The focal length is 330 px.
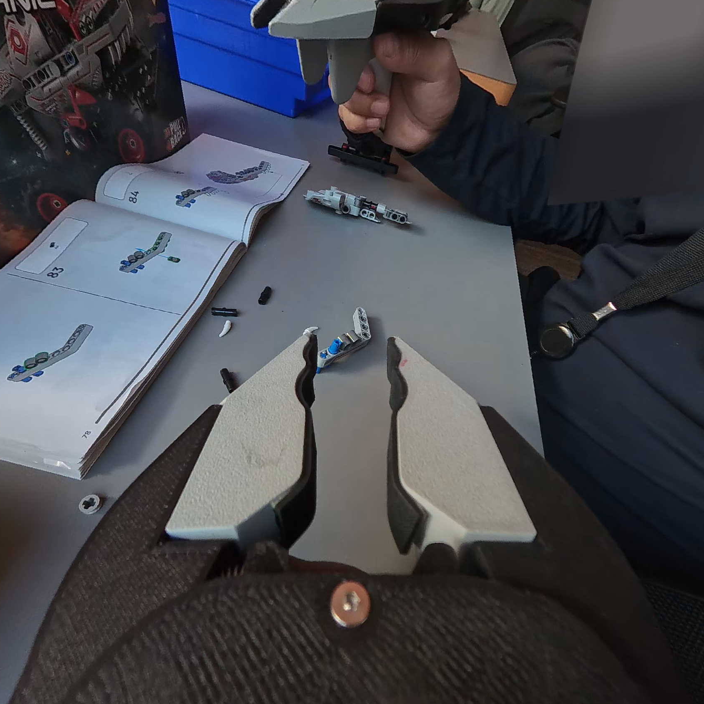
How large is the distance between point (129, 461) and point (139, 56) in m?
0.325

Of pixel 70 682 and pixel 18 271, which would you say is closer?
pixel 70 682

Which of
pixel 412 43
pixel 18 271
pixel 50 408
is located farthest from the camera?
pixel 412 43

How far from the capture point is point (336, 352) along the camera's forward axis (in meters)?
0.206

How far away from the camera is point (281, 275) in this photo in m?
0.270

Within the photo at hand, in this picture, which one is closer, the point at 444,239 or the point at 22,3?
the point at 22,3

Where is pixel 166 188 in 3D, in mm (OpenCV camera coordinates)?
(-152, -132, 282)

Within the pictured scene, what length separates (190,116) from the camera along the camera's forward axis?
1.417ft

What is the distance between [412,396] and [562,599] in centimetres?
5.5

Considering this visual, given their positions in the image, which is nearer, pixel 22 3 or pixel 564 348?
pixel 22 3

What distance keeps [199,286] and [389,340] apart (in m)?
0.162

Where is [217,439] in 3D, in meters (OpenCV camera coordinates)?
(-0.033, 0.022, 0.082)

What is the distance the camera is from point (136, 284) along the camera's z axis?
226 mm

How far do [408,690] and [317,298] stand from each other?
0.238 meters

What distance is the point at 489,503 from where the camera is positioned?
0.067 metres

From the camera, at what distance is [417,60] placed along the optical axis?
0.255m

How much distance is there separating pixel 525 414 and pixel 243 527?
0.212 metres

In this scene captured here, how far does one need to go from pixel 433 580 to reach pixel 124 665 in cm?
4.4

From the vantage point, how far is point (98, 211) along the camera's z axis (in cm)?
25.8

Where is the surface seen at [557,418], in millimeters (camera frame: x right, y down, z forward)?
(185, 60, 297)

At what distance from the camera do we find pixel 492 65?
673mm

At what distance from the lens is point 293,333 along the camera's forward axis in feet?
0.766

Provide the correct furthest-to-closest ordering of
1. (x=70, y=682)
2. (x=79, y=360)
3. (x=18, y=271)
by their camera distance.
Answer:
(x=18, y=271)
(x=79, y=360)
(x=70, y=682)
